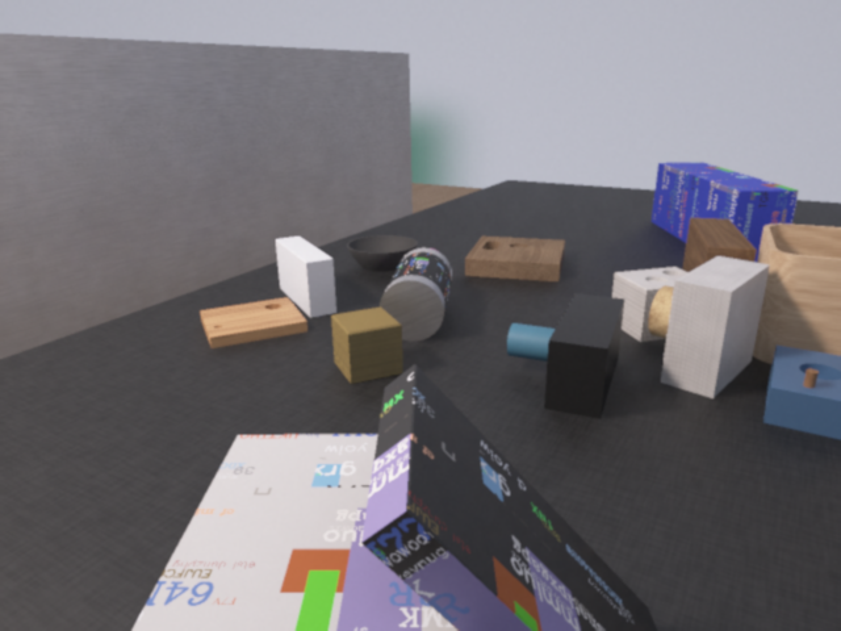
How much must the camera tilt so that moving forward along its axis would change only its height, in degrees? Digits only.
69

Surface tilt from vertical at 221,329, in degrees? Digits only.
89

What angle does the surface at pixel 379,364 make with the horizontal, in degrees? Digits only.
90

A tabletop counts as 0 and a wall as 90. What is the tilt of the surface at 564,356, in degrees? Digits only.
90

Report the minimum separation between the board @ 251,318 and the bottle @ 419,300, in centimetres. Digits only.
7.1

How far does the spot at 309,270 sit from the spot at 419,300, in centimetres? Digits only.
12.0

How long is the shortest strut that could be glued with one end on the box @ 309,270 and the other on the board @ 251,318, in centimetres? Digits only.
0.9

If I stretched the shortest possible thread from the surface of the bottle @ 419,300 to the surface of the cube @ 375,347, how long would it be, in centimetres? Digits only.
2.8

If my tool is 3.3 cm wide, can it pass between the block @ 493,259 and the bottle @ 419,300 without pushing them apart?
yes

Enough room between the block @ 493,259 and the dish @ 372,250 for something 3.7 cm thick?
yes

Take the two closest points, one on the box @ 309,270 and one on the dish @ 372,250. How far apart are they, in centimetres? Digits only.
6.9

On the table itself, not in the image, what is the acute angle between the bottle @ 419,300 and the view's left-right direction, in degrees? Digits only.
83

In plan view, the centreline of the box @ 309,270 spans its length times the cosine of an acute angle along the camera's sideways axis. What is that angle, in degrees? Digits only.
62

